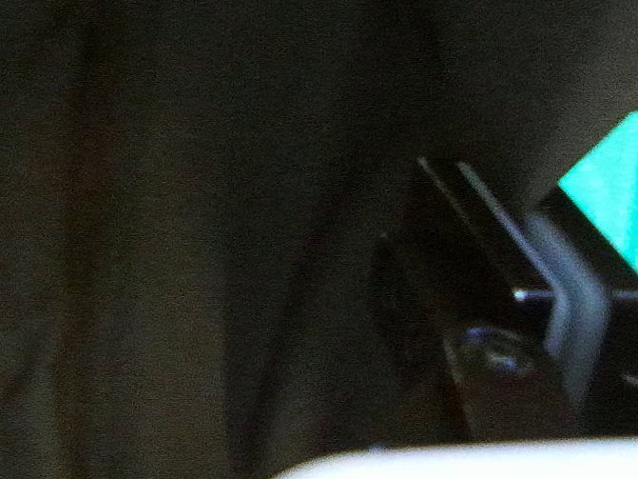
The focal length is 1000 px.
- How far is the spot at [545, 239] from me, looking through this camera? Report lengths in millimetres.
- 155 millimetres.
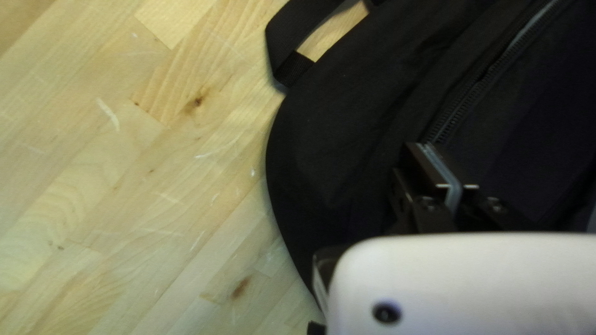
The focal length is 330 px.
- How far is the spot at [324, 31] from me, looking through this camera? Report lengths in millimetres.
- 256 millimetres.
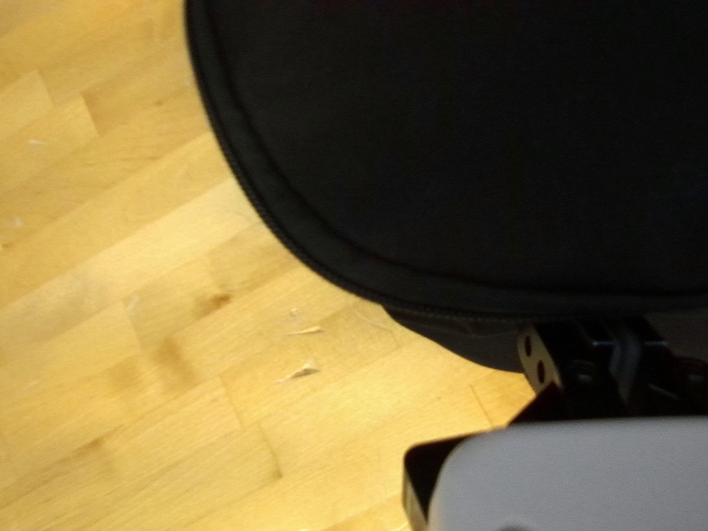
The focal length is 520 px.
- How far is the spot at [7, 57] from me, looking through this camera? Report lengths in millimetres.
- 293 millimetres.
